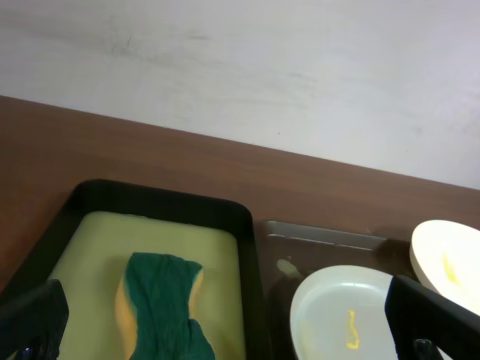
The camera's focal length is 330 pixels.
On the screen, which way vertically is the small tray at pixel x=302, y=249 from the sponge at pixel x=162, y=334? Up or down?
Up
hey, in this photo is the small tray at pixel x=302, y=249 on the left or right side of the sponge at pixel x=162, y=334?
Right
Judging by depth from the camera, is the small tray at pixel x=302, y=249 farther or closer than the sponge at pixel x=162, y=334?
Farther
